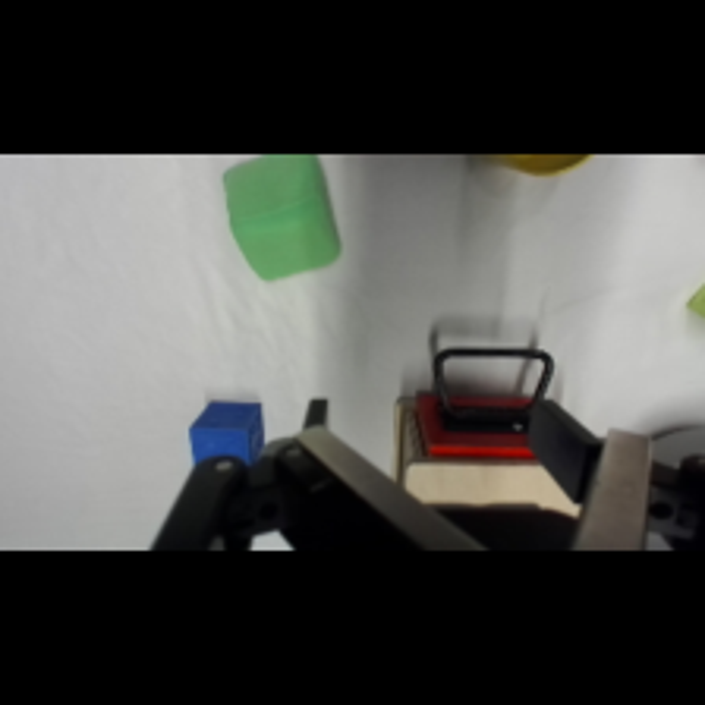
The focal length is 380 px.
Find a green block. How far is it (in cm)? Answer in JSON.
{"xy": [281, 215], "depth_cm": 29.9}
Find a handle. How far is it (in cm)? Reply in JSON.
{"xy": [492, 385], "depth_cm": 39.6}
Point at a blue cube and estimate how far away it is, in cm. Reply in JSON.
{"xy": [225, 432], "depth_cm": 36.8}
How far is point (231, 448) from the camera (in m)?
0.374
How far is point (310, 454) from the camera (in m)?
0.102
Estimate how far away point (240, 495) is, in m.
0.099
